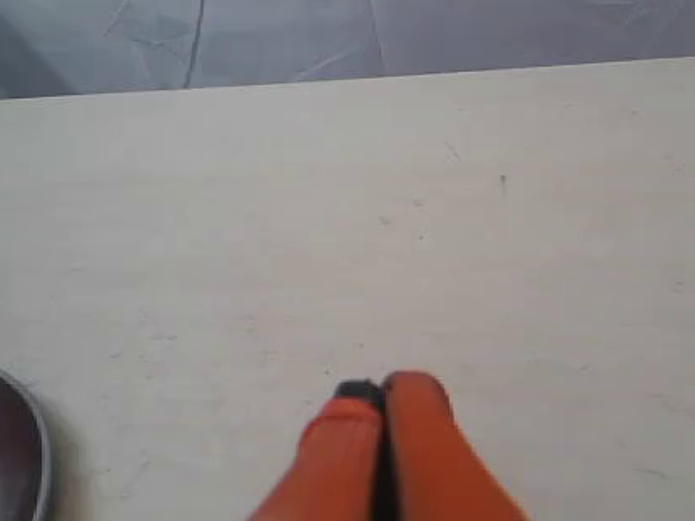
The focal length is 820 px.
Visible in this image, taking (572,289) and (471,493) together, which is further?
(572,289)

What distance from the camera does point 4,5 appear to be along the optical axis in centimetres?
91.6

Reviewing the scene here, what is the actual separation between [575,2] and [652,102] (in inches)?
7.49

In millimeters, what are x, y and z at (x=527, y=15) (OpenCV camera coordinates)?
(163, -222, 733)

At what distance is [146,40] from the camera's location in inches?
34.76

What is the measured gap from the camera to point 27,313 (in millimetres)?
496

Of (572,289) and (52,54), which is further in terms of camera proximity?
(52,54)

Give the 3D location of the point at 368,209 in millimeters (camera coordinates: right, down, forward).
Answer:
(13, -32, 518)

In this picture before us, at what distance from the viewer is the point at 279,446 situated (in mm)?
371

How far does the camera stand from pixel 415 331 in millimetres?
416

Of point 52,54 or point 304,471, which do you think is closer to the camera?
point 304,471

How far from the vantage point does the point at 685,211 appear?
45.2 cm

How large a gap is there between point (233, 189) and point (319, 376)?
0.21m

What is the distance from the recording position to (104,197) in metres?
0.60

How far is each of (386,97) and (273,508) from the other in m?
0.59

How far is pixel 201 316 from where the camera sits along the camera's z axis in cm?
46.1

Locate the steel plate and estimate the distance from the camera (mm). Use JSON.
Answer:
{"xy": [12, 475], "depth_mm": 383}
